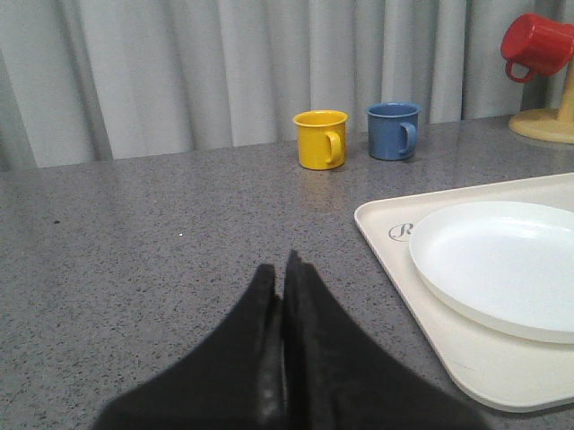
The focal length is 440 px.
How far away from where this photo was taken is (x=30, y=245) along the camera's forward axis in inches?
19.18

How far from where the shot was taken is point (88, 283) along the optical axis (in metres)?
0.413

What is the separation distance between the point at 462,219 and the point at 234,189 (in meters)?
0.286

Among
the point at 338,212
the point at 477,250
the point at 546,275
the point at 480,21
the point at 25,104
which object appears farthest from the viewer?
the point at 480,21

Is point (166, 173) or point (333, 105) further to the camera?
point (333, 105)

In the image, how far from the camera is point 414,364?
11.79 inches

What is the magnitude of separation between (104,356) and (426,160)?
1.574ft

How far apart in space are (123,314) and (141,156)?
41.5 centimetres

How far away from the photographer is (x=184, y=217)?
0.523m

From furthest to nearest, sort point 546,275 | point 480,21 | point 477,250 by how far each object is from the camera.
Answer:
point 480,21
point 477,250
point 546,275

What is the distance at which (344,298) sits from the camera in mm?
366

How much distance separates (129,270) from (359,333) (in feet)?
1.262

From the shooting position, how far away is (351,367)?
70 mm

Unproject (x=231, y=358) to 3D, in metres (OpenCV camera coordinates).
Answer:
(-0.009, 0.027, 0.072)

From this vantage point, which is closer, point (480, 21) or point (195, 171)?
point (195, 171)

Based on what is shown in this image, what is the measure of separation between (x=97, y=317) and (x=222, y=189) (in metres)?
0.256

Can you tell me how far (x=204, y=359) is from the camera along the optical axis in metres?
0.071

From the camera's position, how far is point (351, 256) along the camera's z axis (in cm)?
42.1

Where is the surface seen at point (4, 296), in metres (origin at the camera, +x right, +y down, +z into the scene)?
(-0.259, 0.093, 0.406)

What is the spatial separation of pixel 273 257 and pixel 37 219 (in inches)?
12.59

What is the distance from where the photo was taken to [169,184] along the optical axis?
615 mm

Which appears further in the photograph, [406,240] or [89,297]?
[406,240]

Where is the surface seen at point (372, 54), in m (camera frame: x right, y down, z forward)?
(0.141, -0.234, 0.732)
